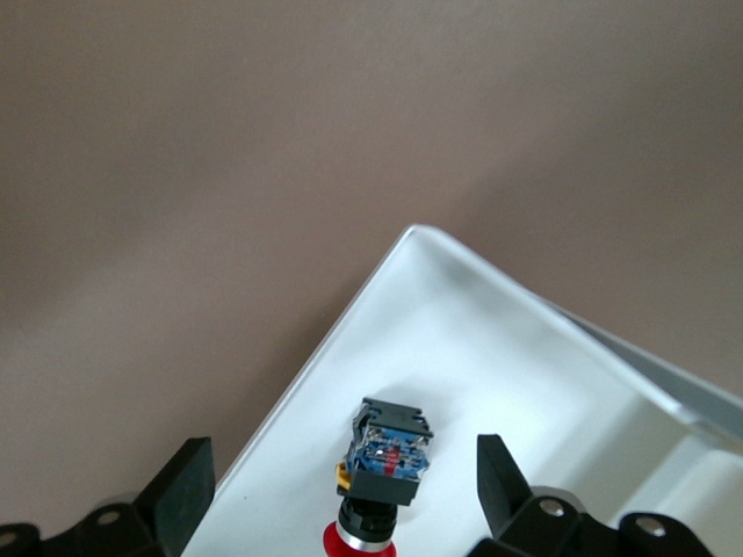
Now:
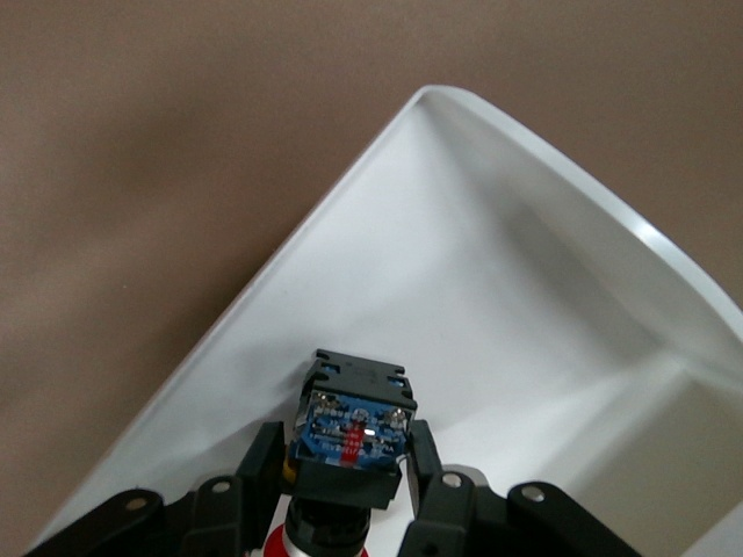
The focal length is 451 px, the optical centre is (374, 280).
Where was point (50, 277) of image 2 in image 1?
[164, 352]
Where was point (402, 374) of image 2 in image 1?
[420, 414]
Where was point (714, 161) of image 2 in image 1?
[689, 208]
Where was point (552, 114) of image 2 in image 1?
[538, 189]
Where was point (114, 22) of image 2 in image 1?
[204, 168]
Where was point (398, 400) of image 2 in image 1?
[421, 431]
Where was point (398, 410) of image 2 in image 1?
[421, 437]
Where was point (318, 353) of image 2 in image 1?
[364, 400]
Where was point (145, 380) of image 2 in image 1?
[235, 425]
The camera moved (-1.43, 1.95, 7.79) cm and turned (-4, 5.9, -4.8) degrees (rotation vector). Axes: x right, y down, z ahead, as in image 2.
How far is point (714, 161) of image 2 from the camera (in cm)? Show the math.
Same point in image 1: (689, 208)
Lens distortion: small
With the camera's turn undone = (689, 208) rotated by (4, -5.9, 4.8) degrees = (633, 204)
Parallax in x = 633 - 714 = -81 px
Pixels from centre = 633 - 374 = 259 px
Depth = (focal length * move right - pixels from centre * move ahead) / parallax = (451 * (-1.43) - 259 * 7.79) / (-81) = (-644.93 - 2017.61) / (-81) = -2662.54 / (-81) = 32.9 cm
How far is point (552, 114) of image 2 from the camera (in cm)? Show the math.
Same point in image 1: (538, 189)
Lens distortion: small
With the camera's turn undone = (538, 189) rotated by (4, -5.9, 4.8) degrees = (497, 171)
Parallax in y = 171 - 114 = 57 px
Pixels from centre = 171 - 280 = -109 px
Depth = (focal length * move down - pixels from centre * move ahead) / parallax = (451 * 1.95 - (-109) * 7.79) / 57 = (879.45 - (-849.11)) / 57 = 1728.56 / 57 = 30.3 cm
